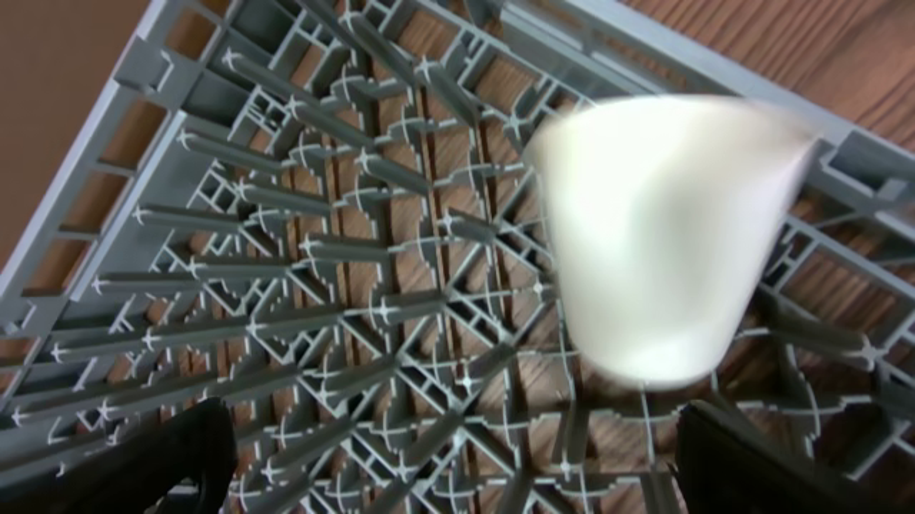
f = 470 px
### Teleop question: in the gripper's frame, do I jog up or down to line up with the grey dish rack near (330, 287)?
down

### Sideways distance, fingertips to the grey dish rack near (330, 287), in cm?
left by 8.4

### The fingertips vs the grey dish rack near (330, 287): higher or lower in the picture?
lower

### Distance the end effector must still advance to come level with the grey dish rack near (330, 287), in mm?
204

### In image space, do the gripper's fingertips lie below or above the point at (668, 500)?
above

